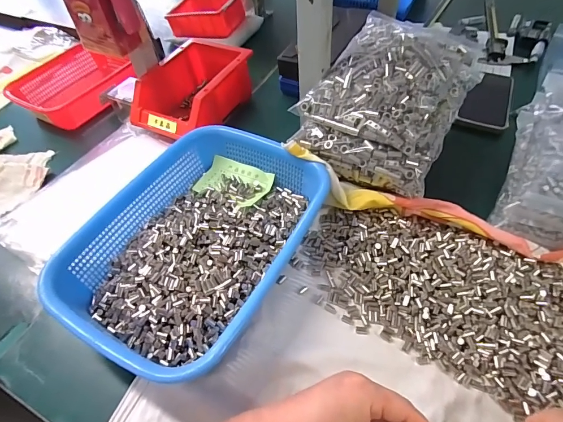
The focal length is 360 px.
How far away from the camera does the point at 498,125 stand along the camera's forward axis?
1.778 feet

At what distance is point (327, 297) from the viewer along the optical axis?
39.4cm

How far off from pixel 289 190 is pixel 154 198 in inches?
6.71

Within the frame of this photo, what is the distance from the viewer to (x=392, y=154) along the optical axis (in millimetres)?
387

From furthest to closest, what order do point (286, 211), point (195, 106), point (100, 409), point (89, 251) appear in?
1. point (195, 106)
2. point (286, 211)
3. point (89, 251)
4. point (100, 409)

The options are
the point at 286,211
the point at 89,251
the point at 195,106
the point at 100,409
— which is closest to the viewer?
the point at 100,409

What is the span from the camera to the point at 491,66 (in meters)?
0.66

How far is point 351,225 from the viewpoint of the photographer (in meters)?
0.44

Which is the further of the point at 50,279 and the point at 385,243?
the point at 385,243

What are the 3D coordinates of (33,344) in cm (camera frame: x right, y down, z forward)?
(-25.6, 13.8, 37.3)

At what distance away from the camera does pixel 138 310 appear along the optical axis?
1.175ft

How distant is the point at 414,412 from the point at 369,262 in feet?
0.54

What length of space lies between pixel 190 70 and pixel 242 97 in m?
0.11

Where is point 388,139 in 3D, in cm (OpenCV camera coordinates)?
(11.2, -7.5, 37.8)

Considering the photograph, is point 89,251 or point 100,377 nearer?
point 100,377

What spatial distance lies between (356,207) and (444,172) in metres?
0.25

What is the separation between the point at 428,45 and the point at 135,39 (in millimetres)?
397

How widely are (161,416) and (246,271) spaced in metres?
0.15

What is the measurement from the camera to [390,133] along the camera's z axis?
0.38 meters

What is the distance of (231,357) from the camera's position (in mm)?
355

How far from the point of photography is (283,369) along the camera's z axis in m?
0.35

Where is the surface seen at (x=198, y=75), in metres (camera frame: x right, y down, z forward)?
(-0.145, -0.237, 0.633)

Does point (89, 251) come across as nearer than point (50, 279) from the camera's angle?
No
